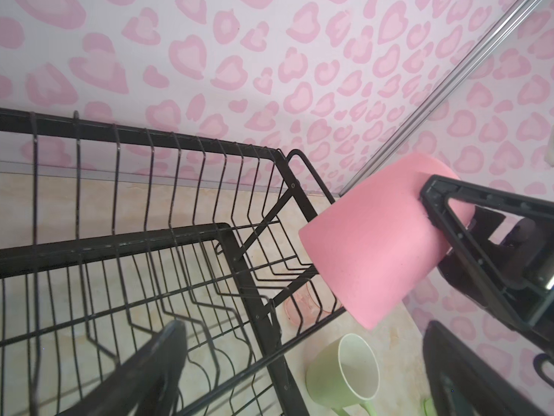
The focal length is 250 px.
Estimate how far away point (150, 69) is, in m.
0.384
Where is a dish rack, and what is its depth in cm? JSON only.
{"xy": [123, 337], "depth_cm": 32.3}
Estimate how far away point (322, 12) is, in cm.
43.6
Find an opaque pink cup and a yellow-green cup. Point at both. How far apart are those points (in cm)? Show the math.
Opaque pink cup: pixel (375, 245), depth ≈ 15.1 cm
Yellow-green cup: pixel (352, 363), depth ≈ 42.9 cm
Gap in the image plane ≈ 24.9 cm
Depth gap = 42.9 - 15.1 = 27.8 cm
Straight-line distance = √(gap in the image plane² + depth gap²) = √(24.9² + 27.8²) = 37.3 cm
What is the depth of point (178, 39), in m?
0.371
